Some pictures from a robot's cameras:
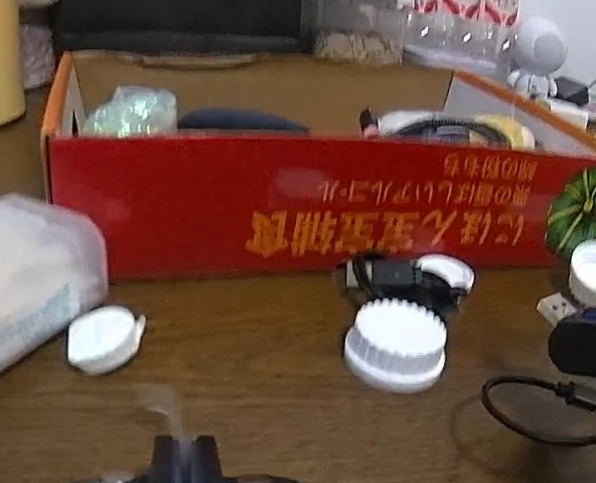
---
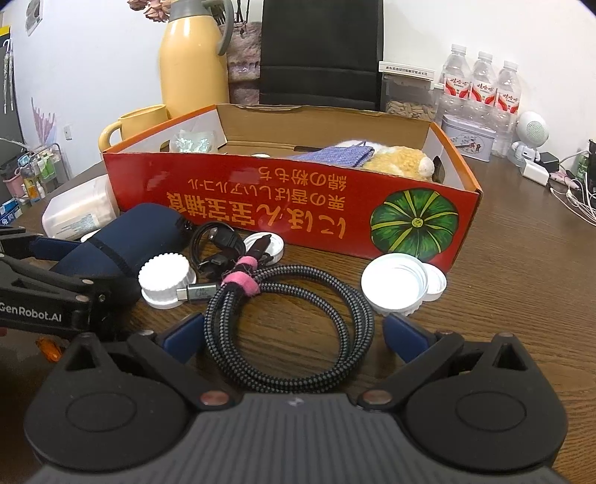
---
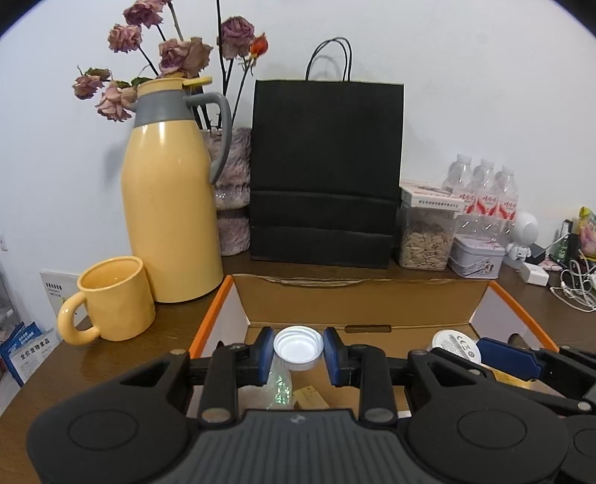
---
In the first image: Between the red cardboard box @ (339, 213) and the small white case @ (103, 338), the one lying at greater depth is the red cardboard box.
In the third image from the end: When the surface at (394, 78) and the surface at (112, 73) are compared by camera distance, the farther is the surface at (394, 78).
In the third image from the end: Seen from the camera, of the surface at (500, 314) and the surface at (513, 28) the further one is the surface at (513, 28).
